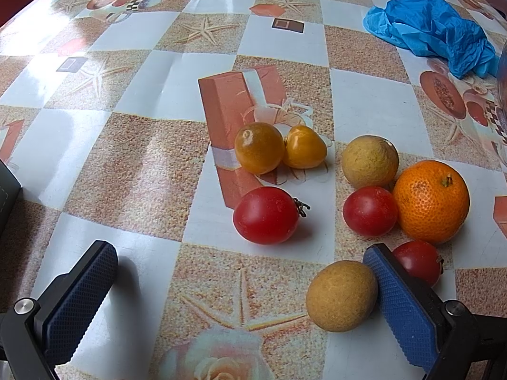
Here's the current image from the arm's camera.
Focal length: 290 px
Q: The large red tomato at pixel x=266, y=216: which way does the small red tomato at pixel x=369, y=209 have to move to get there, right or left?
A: left
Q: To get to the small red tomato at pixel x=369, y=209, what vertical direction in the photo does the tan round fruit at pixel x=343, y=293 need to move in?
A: up
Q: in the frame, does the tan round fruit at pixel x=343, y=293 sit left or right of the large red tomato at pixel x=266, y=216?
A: right
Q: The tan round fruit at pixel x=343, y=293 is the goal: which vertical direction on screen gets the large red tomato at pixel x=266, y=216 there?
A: down
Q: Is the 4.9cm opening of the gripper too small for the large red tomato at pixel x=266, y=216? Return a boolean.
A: false
